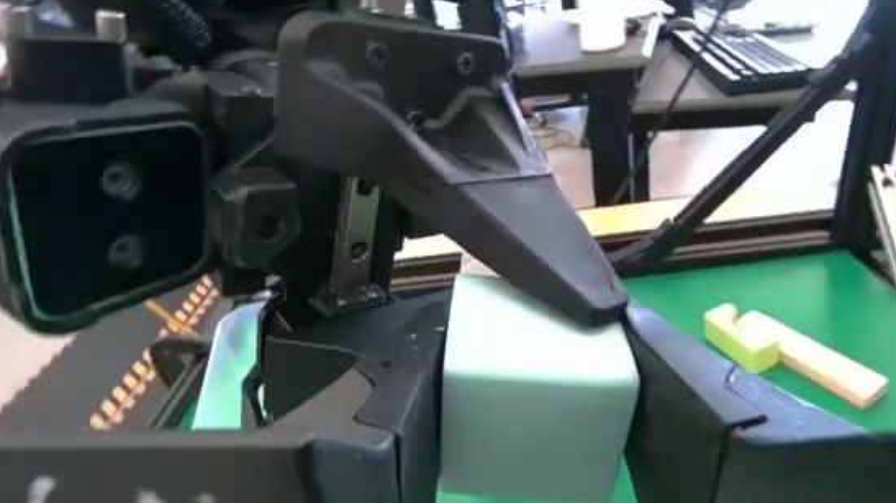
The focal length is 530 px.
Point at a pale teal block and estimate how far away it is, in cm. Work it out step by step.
Location: (541, 374)
Endpoints: (442, 382), (636, 398)
Apparent size = √((636 - 442)² + (398 - 382)²) = 195 px
True size ≈ 3.1 cm
Depth = focal length · true size / apparent size = 530 · 3.1 / 195 = 8.4 cm
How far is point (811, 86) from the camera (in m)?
0.509
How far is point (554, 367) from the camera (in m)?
0.086
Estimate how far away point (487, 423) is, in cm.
8.9
